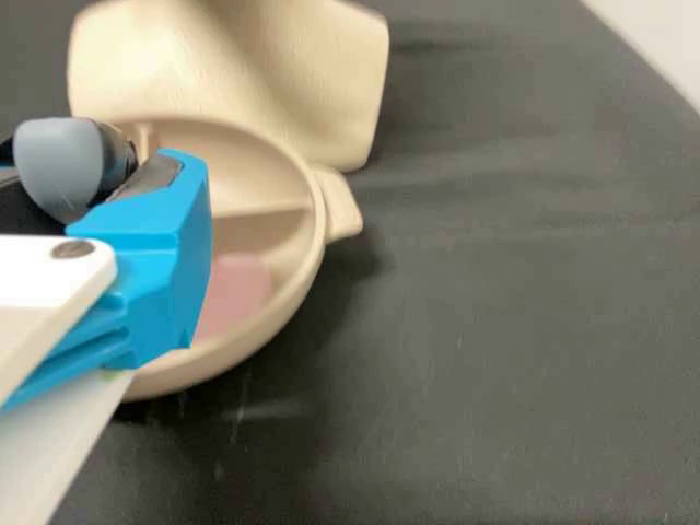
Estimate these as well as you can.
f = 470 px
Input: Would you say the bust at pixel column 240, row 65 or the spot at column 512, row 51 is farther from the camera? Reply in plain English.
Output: In terms of distance to the camera, between the bust at pixel column 240, row 65 and the spot at column 512, row 51 the larger belongs to the spot at column 512, row 51.
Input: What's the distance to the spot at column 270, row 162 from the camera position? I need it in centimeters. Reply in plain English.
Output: From where the picture was taken, the spot at column 270, row 162 is about 25.9 cm away.
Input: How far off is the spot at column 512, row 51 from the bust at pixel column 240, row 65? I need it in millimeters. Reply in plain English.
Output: Between the bust at pixel column 240, row 65 and the spot at column 512, row 51, the distance is 270 mm.
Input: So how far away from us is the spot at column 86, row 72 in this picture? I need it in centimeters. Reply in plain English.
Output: The spot at column 86, row 72 has a depth from the camera of 29.0 cm.
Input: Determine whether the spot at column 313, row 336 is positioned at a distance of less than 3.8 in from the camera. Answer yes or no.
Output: no
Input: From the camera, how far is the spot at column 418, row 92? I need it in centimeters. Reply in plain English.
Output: The spot at column 418, row 92 has a depth from the camera of 38.6 cm.
